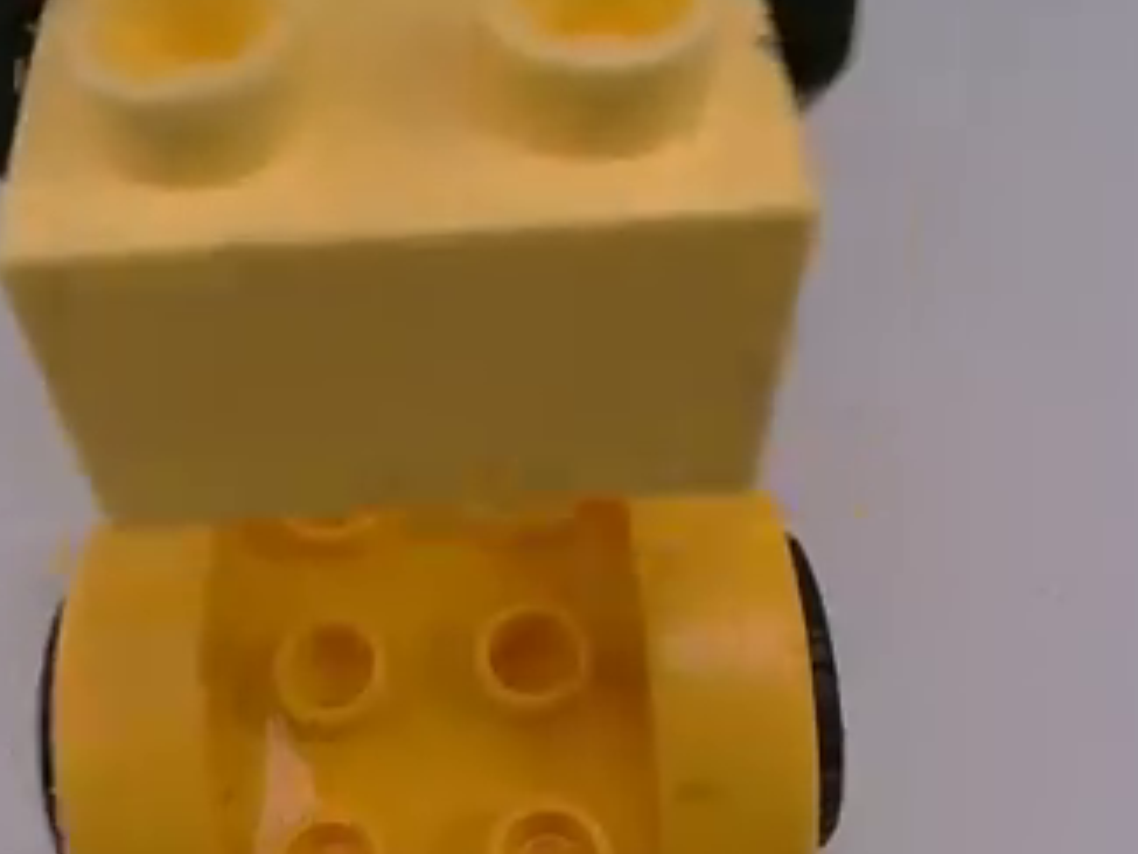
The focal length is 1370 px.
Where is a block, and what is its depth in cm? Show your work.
Position in the image: (411, 197)
Endpoints: (15, 146), (792, 101)
Span in pixels = sqrt((792 - 15)^2 + (146 - 101)^2) = 778 px
Real span ≈ 3.0 cm
Distance from the camera = focal length * real span / span in pixels = 1370 * 3.0 / 778 = 5.3 cm
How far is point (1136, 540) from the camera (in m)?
0.134
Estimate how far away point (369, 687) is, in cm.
10.6
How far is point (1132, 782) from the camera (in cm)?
12.2
